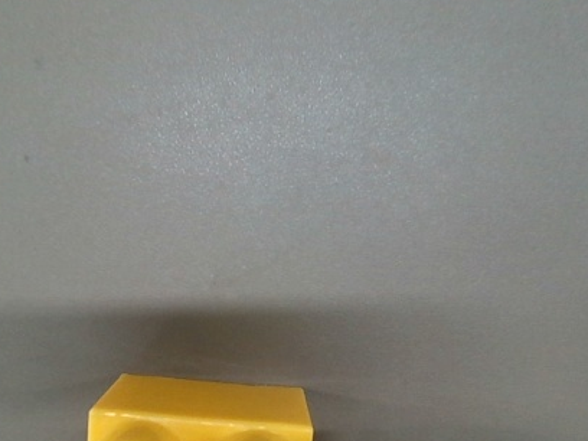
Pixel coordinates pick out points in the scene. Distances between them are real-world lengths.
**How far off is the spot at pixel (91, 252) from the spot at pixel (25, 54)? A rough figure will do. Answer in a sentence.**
The 3D distance between the spot at pixel (25, 54) and the spot at pixel (91, 252) comes to 68 millimeters.

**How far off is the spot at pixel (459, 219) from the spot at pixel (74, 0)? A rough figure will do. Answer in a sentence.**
The 3D distance between the spot at pixel (74, 0) and the spot at pixel (459, 219) comes to 145 millimeters.

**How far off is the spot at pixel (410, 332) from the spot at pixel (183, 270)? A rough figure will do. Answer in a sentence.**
The 3D distance between the spot at pixel (183, 270) and the spot at pixel (410, 332) comes to 78 millimeters.

